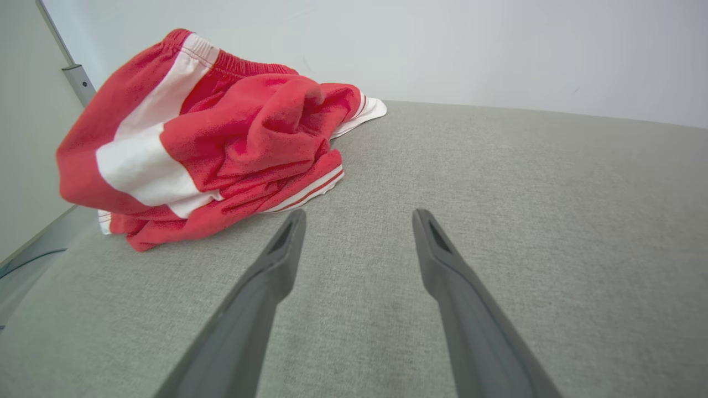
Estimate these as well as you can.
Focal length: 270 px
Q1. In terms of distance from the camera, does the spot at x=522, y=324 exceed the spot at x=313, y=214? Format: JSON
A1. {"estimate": false}

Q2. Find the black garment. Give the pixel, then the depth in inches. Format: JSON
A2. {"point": null, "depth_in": null}

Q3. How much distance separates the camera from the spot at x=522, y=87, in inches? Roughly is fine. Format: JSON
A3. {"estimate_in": 21}

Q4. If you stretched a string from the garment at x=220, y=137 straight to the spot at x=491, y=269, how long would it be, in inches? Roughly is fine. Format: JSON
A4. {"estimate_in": 8}

